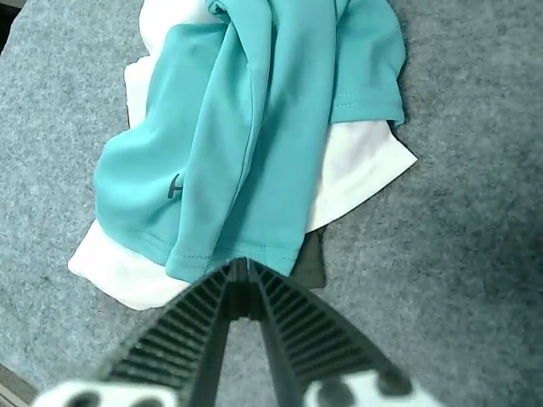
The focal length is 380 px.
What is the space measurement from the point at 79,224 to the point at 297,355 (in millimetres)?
279

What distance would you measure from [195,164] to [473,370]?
0.198m

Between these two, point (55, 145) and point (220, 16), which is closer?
point (220, 16)

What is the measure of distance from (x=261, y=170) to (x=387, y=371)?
6.66 inches

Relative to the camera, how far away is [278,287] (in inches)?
4.45

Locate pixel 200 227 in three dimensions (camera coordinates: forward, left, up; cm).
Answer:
(22.3, 4.1, -1.4)

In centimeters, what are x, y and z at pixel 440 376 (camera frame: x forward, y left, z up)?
(22.4, -9.9, -10.1)

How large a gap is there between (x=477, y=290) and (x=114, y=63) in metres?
0.327

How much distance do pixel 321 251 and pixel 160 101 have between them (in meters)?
0.139

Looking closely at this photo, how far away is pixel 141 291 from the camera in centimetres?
26.6

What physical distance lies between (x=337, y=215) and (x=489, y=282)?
97 mm

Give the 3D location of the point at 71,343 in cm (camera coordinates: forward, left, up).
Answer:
(29.6, 15.3, -10.7)

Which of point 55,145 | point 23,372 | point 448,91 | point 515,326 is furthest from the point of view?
point 55,145

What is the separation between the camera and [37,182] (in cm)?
33.2

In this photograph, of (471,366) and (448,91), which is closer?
(471,366)

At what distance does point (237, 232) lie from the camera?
24.6 cm

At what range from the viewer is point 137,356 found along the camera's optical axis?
0.283 feet

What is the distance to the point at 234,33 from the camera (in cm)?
22.0

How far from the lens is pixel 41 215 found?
1.067ft

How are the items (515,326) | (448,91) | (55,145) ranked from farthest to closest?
1. (55,145)
2. (448,91)
3. (515,326)

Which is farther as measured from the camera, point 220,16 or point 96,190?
point 96,190

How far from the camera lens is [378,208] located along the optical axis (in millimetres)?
252

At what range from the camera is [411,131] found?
0.837 ft
